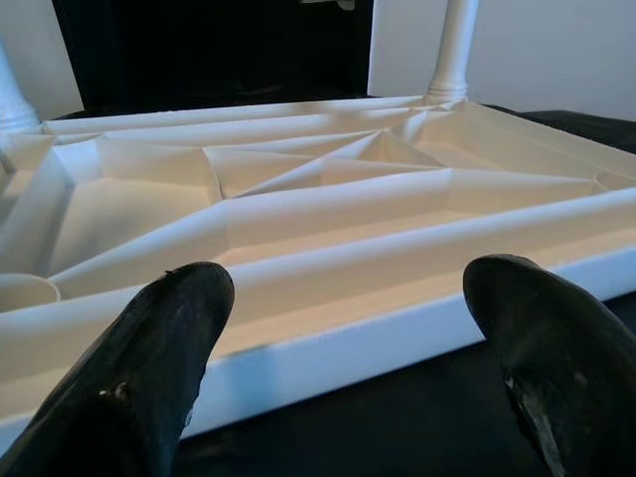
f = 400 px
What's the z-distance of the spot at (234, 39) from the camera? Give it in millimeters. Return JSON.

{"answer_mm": 811}

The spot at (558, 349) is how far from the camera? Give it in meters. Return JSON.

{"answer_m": 0.067}

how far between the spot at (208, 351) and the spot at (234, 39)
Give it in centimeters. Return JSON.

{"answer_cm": 85.2}

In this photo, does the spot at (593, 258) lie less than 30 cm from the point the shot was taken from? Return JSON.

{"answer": true}

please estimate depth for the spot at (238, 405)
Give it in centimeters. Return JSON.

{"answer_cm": 14.5}

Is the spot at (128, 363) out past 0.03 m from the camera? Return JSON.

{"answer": true}

